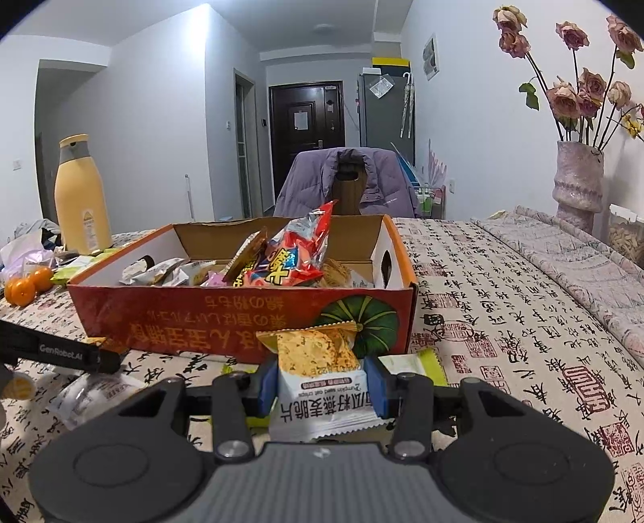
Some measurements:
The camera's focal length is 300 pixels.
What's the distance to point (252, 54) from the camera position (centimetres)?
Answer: 317.0
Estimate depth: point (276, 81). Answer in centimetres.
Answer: 379.2
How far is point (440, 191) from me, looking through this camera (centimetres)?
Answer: 185.9
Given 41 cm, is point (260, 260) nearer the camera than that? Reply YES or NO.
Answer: YES.
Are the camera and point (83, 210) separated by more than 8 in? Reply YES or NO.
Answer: YES.
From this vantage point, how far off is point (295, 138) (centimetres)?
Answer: 425.8
